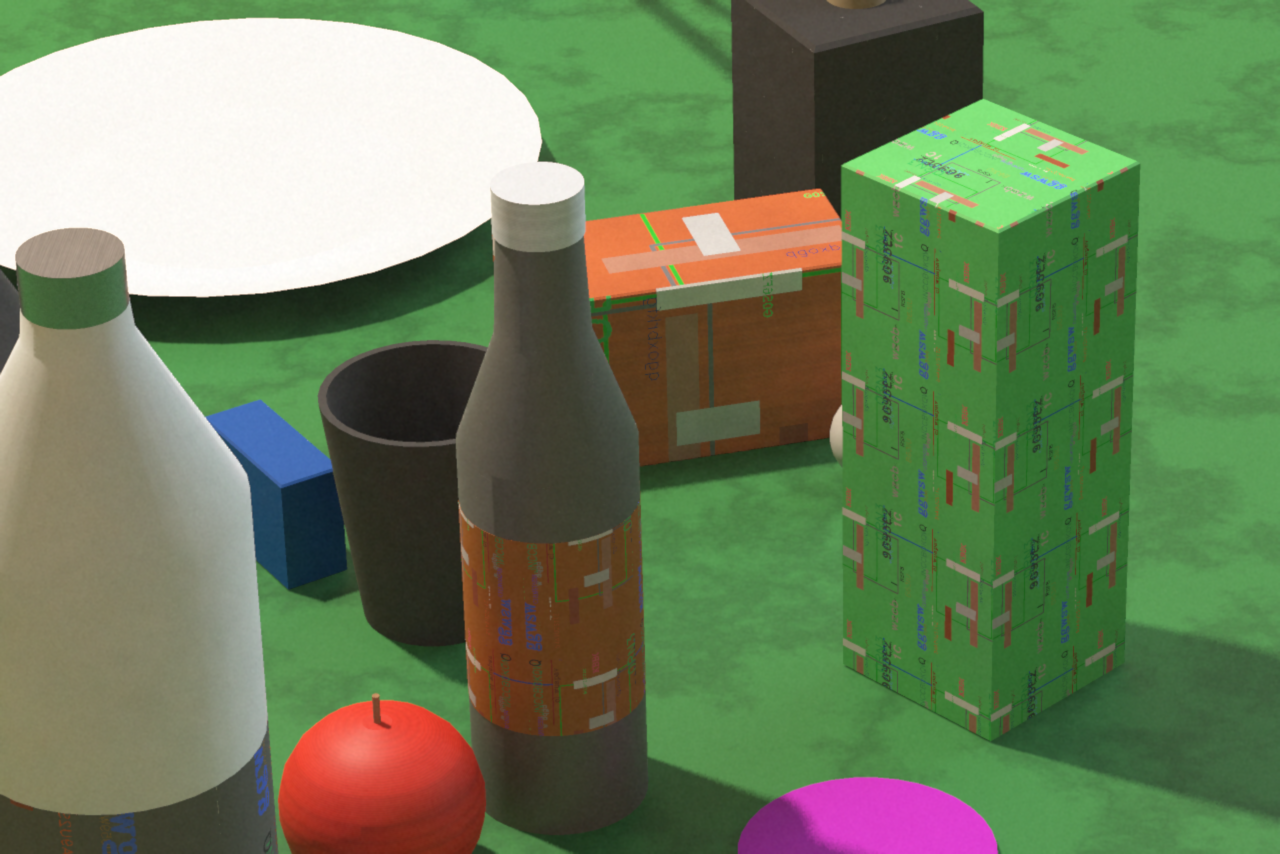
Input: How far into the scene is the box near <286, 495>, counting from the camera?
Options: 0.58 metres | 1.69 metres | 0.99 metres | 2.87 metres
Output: 1.69 metres
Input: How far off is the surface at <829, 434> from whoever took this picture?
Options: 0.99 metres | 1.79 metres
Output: 1.79 metres
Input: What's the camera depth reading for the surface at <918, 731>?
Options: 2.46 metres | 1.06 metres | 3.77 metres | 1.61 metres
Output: 1.61 metres
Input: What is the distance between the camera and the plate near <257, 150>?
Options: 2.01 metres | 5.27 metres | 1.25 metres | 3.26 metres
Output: 2.01 metres
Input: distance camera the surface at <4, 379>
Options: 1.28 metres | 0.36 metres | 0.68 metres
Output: 1.28 metres
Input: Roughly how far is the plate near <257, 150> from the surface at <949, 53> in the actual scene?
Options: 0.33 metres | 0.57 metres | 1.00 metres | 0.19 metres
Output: 0.33 metres
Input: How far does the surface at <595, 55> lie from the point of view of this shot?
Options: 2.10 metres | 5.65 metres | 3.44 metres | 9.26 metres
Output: 2.10 metres
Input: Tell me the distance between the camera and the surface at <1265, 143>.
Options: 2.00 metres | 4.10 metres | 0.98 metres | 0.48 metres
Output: 2.00 metres
